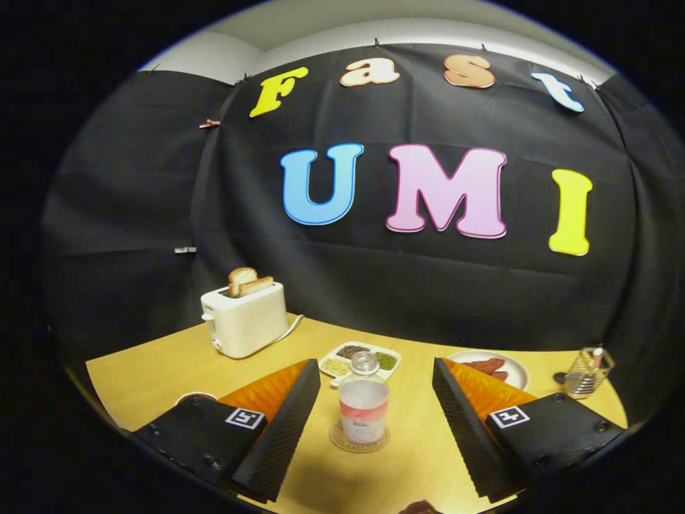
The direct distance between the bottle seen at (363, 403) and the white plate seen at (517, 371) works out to 36.4 centimetres.
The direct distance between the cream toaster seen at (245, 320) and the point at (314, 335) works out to 20.8 centimetres.
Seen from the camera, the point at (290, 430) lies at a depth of 7.6 centimetres.
